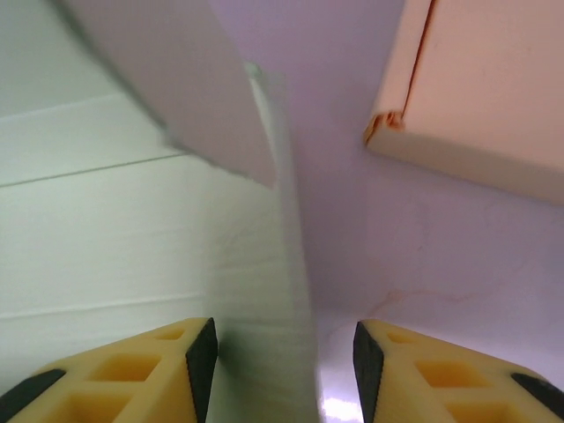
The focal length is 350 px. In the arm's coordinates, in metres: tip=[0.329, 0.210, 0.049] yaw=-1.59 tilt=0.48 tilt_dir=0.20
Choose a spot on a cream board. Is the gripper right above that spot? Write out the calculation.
Cream board: at (477, 109)
Where the gripper would land: (295, 303)
Error right in the picture ~ 0.046 m
Error up in the picture ~ 0.058 m
Picture right, in the arm's axes = (cos(yaw), sin(yaw)) = (cos(-1.59), sin(-1.59)) = (-0.019, -1.000)
Picture up, in the arm's axes = (-sin(yaw), cos(yaw)) = (1.000, -0.019)
Move = error right * picture right + error up * picture up = 0.046 * (-0.019, -1.000) + 0.058 * (1.000, -0.019) = (0.057, -0.047) m
New position = tip + move = (0.329, 0.210) + (0.057, -0.047) = (0.386, 0.163) m
Distance to move = sqrt(0.057**2 + (-0.047)**2) = 0.074 m
Lined up (within 0.02 m)? 0.074 >= 0.02, so no
